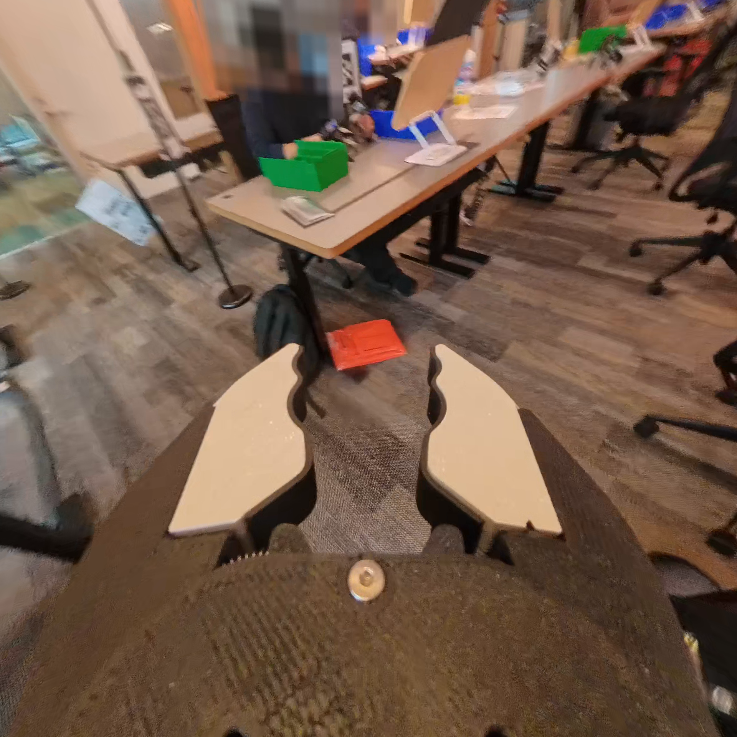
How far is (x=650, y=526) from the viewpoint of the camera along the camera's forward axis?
993 millimetres

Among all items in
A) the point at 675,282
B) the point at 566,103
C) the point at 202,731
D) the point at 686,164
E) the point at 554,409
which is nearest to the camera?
the point at 202,731

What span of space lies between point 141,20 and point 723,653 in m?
5.444

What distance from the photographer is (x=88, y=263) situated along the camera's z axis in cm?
280.3

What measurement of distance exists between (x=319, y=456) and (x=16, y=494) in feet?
4.420

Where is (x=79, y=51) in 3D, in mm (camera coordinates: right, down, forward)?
(-2702, -2967, 2892)

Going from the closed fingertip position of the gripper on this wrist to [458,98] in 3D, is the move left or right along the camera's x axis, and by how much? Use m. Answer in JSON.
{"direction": "right", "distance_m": 0.484}

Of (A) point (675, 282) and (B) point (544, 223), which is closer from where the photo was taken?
(A) point (675, 282)

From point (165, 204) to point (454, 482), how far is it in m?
4.682

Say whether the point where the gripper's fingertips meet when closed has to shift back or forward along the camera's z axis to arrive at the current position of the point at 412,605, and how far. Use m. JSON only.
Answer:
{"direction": "back", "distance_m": 0.097}

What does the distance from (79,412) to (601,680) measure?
2225mm

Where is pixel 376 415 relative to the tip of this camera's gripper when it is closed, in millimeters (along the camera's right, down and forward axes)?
(37, 221, 1243)

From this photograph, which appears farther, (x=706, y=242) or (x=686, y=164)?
(x=686, y=164)

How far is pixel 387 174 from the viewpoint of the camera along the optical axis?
1.194 m

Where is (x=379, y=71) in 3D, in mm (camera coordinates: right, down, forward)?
(98, -2764, 2879)

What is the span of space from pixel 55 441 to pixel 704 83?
4.509m

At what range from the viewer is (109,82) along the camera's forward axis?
3.118 meters

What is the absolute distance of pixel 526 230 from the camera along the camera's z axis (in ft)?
7.318

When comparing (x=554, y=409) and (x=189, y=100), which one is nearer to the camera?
(x=554, y=409)

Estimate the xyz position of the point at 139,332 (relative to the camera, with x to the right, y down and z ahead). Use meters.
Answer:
(-1.504, -0.235, 2.027)

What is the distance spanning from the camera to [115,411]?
160.1 centimetres

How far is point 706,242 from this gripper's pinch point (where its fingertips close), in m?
2.341

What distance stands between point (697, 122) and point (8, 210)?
726.3 cm

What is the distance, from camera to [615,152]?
8.214ft

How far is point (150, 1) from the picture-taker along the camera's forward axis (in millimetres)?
3061

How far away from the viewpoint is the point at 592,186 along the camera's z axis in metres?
2.480

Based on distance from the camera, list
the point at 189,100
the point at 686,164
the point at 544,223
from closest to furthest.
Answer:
1. the point at 544,223
2. the point at 686,164
3. the point at 189,100
